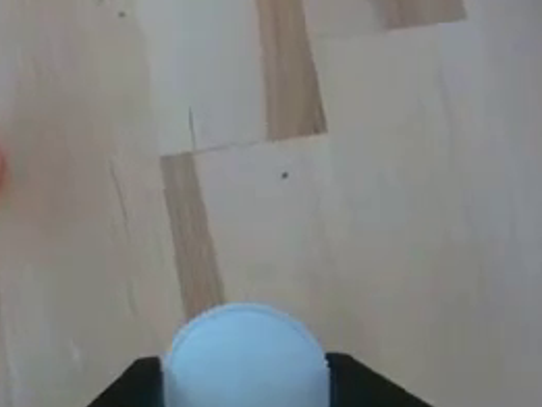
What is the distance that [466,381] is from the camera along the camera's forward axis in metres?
0.170

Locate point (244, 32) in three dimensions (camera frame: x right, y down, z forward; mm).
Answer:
(-8, -45, 186)

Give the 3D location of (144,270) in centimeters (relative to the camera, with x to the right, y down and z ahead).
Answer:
(-3.2, 1.7, 16.4)

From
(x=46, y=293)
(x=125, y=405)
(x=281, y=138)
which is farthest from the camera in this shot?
(x=281, y=138)

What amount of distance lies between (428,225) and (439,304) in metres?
0.020

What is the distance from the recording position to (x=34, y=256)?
6.31 inches

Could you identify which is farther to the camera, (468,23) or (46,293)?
(468,23)

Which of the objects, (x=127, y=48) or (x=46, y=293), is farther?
(x=127, y=48)

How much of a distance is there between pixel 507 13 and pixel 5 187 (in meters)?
0.143

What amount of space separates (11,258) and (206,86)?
67 millimetres

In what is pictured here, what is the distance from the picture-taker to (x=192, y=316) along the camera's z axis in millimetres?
163

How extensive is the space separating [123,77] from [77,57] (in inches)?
0.53

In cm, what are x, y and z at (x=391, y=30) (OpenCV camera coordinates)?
(3.1, -4.6, 19.2)

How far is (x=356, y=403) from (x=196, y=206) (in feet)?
0.303

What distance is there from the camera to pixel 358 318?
170mm

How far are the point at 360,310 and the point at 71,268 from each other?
0.072m

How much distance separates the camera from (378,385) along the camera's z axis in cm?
9.2

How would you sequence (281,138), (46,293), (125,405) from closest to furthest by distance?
(125,405)
(46,293)
(281,138)

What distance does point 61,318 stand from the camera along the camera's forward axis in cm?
15.8

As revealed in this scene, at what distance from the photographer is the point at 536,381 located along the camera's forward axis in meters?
0.173

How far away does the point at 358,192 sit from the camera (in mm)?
179

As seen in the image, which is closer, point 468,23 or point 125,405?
point 125,405

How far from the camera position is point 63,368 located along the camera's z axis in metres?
0.154
